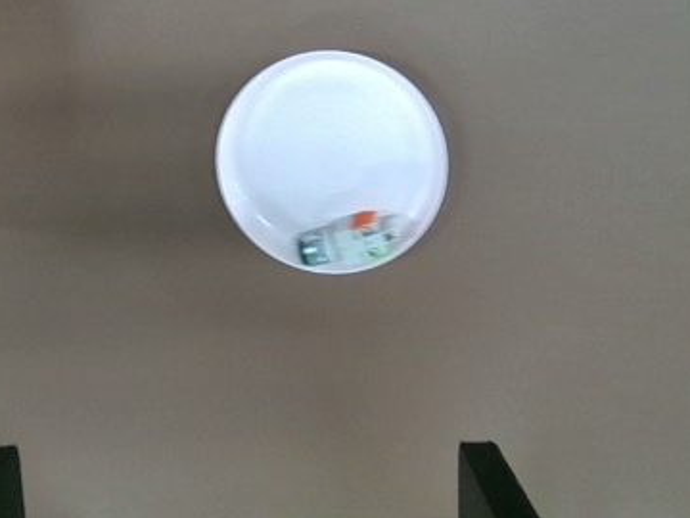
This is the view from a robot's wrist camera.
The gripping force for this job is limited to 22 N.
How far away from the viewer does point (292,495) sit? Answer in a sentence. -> The distance from the camera to point (292,495) comes out to 737mm.
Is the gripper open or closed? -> The gripper is open.
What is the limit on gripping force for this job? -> 22 N
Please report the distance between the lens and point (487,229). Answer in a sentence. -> The depth of point (487,229) is 618mm.
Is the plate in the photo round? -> Yes, the plate is round.
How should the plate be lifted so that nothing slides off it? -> Keep it level
